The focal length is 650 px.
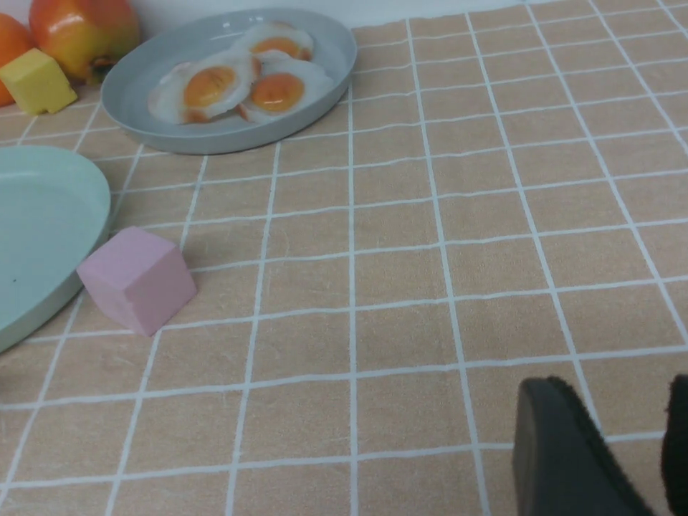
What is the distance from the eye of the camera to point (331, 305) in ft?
1.046

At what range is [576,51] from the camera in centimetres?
46.5

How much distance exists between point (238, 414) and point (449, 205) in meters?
0.165

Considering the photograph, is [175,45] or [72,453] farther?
[175,45]

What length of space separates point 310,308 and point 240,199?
4.17 inches

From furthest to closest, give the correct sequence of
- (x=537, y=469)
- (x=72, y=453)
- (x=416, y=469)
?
(x=72, y=453)
(x=416, y=469)
(x=537, y=469)

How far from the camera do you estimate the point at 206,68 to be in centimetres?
47.8

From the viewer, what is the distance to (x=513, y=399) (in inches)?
10.47

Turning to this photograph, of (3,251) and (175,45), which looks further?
(175,45)

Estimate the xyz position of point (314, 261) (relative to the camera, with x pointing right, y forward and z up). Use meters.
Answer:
(-0.016, 0.344, -0.002)

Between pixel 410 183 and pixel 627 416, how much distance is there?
0.181 metres

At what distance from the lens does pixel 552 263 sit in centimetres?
31.9

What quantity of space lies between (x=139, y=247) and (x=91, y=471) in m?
0.104

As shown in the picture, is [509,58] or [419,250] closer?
[419,250]

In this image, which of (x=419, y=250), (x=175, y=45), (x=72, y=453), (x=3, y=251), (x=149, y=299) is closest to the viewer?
(x=72, y=453)

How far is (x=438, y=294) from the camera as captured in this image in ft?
1.032

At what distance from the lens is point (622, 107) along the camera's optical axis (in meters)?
0.408

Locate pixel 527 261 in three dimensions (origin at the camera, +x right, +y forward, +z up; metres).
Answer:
(0.092, 0.323, -0.002)

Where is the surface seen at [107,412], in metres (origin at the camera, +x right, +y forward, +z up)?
(-0.105, 0.291, -0.069)

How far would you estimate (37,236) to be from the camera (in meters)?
0.387

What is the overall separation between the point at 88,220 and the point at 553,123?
28.9 centimetres

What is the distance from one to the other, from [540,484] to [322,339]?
22.3 cm

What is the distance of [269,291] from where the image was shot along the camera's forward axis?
33.2cm
